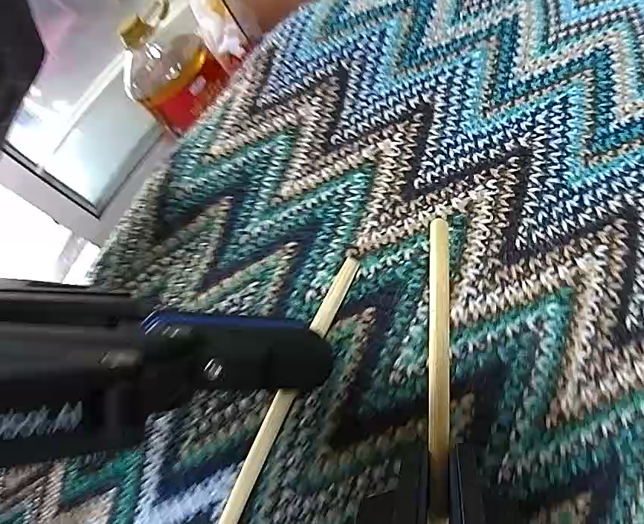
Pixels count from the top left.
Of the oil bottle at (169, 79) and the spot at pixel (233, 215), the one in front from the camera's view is the spot at pixel (233, 215).
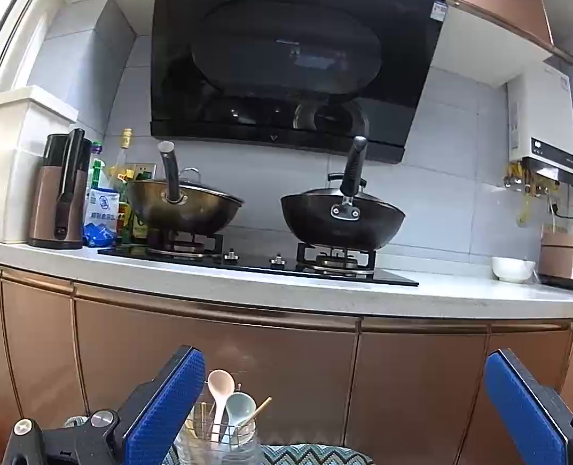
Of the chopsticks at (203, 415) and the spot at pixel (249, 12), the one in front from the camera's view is the chopsticks at (203, 415).
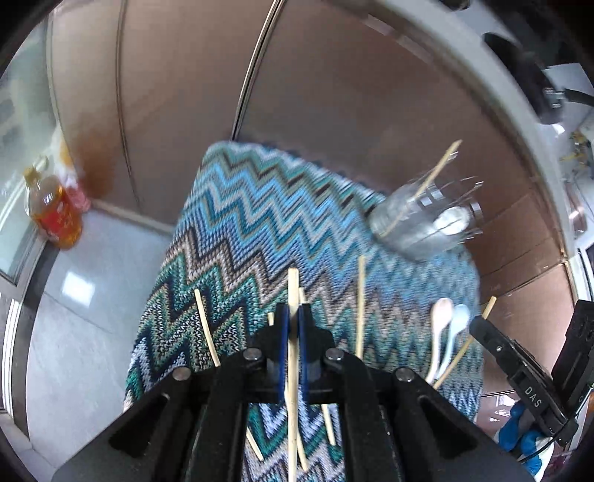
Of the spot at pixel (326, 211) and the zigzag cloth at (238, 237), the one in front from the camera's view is the zigzag cloth at (238, 237).
